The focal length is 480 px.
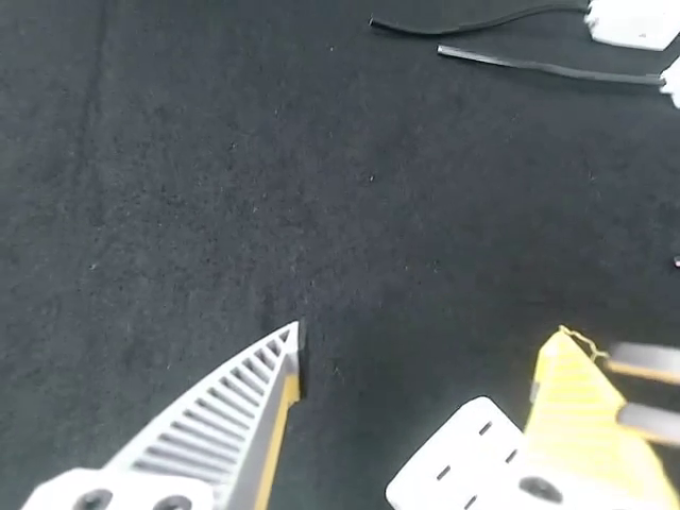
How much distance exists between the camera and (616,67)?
11.48 inches

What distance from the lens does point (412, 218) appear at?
23.1 centimetres

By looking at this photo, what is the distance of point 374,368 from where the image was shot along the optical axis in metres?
0.20

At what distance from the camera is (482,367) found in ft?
0.66

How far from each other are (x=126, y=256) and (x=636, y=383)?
0.734 ft

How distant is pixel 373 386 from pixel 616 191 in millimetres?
165

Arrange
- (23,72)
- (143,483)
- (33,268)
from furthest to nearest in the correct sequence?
(23,72) → (33,268) → (143,483)

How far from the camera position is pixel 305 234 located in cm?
22.1

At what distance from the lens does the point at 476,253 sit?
0.23 meters

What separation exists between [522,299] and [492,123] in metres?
0.10

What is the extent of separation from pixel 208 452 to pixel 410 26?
0.28 metres

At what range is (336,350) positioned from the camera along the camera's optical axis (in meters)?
0.20

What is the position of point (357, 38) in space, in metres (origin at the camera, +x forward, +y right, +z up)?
(0.281, 0.017, 0.122)

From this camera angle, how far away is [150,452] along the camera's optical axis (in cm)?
8.3

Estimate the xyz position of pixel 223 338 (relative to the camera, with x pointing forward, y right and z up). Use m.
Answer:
(0.196, -0.043, -0.036)

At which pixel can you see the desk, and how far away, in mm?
(214, 159), 234 mm

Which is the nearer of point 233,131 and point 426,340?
point 426,340

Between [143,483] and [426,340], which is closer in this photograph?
[143,483]
